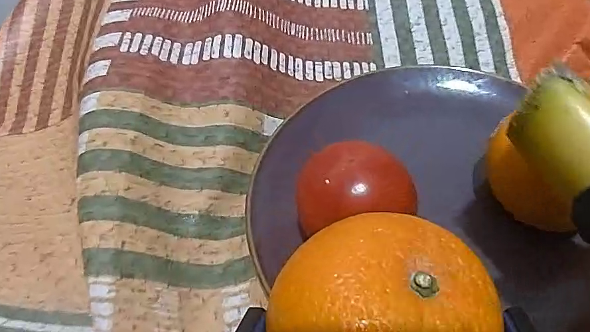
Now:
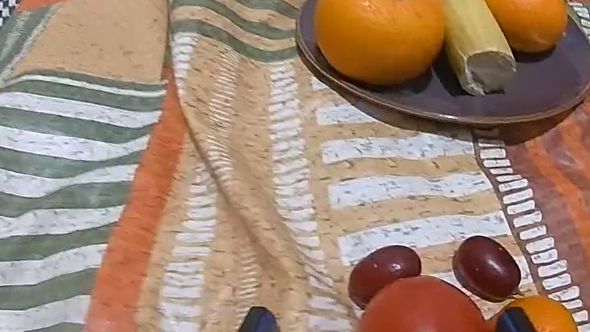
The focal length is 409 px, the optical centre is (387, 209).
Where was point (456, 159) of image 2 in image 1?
out of view
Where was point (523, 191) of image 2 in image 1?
out of view
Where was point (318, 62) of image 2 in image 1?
hidden
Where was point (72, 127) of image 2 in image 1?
out of view
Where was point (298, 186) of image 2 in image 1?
out of view
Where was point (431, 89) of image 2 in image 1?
out of view
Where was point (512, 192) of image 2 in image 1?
out of view
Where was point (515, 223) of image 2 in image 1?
out of view
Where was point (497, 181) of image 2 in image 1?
out of view
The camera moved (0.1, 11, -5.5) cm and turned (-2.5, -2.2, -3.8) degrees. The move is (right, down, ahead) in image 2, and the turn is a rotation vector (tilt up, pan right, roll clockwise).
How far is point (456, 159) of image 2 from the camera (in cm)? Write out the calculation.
In image 1: out of view, so can't triangulate
Depth ≈ 19.9 cm
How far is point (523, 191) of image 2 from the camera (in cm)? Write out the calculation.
In image 1: out of view, so can't triangulate
Depth ≈ 18.7 cm
